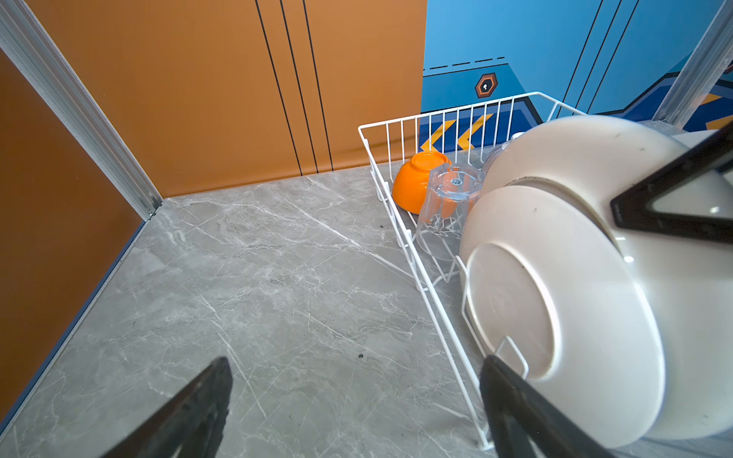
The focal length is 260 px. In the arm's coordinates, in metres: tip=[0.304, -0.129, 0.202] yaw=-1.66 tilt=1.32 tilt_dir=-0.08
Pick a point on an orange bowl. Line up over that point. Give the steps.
Orange bowl: pixel (410, 180)
Going straight down, the gripper lands: below the picture
Offset right in the picture ~ 0.080 m
Offset up in the picture ~ 0.298 m
Picture right, in the arm's axes = (cos(yaw), sin(yaw)) = (cos(-1.66), sin(-1.66)) = (-0.089, -0.996)
Picture up, in the arm's axes = (-sin(yaw), cos(yaw)) = (0.996, -0.089)
Move = offset right * picture right + offset up * picture up = 0.080 * (-0.089, -0.996) + 0.298 * (0.996, -0.089) = (0.290, -0.106) m
Target = tip + move = (0.304, -0.129) + (0.290, -0.106) = (0.594, -0.235) m
Distance to move = sqrt(0.290**2 + (-0.106)**2) = 0.309 m
Lined up before moving (within 0.02 m)? 0.309 >= 0.02, so no
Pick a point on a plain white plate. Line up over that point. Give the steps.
Plain white plate: pixel (556, 294)
Going straight down, the gripper lands: below the picture
Offset right in the picture ~ 0.126 m
Offset up in the picture ~ 0.057 m
Picture right, in the arm's axes = (cos(yaw), sin(yaw)) = (cos(-1.66), sin(-1.66)) = (-0.089, -0.996)
Picture up, in the arm's axes = (-sin(yaw), cos(yaw)) = (0.996, -0.089)
Move = offset right * picture right + offset up * picture up = 0.126 * (-0.089, -0.996) + 0.057 * (0.996, -0.089) = (0.046, -0.131) m
Target = tip + move = (0.304, -0.129) + (0.046, -0.131) = (0.350, -0.260) m
Distance to move = sqrt(0.046**2 + (-0.131)**2) = 0.139 m
Lined up before moving (within 0.02 m)? 0.139 >= 0.02, so no
